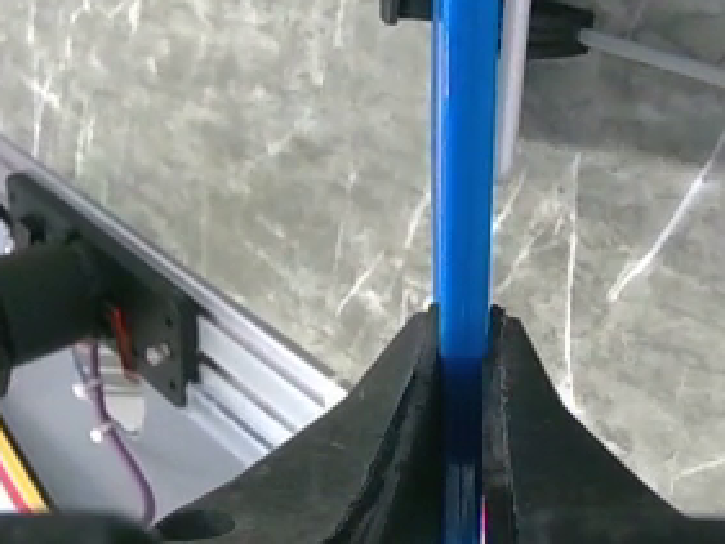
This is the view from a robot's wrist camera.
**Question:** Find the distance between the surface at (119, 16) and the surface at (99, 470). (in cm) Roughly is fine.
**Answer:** 34 cm.

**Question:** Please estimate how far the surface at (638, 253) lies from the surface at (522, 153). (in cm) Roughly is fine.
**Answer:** 5 cm.

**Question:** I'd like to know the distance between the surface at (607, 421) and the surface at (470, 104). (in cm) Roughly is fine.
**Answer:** 25 cm.

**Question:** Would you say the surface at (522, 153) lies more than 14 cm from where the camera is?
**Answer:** Yes.

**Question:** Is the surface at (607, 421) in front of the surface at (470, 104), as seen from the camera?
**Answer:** No.

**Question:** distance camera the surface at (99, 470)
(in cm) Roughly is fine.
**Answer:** 73 cm.

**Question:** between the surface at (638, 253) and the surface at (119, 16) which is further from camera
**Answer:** The surface at (119, 16).

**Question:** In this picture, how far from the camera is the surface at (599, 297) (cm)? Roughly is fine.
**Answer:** 32 cm.

